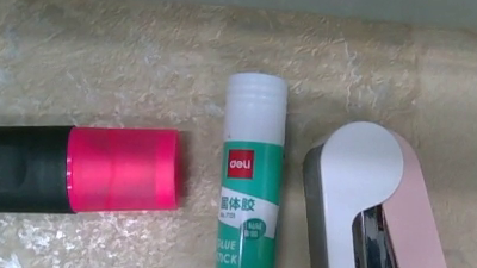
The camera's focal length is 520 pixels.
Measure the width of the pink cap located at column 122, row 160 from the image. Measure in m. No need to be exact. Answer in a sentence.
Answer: The real width of the pink cap located at column 122, row 160 is roughly 0.03 meters.
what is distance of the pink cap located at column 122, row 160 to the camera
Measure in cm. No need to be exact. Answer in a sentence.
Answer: The pink cap located at column 122, row 160 lies at roughly 16 centimeters from the camera.
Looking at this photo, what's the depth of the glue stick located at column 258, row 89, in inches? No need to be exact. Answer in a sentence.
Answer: The distance from the camera to the glue stick located at column 258, row 89 is 6 inches.
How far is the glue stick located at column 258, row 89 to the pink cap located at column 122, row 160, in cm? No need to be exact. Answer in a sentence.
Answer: Measured point to point, the glue stick located at column 258, row 89 and the pink cap located at column 122, row 160 are 5 centimeters apart.
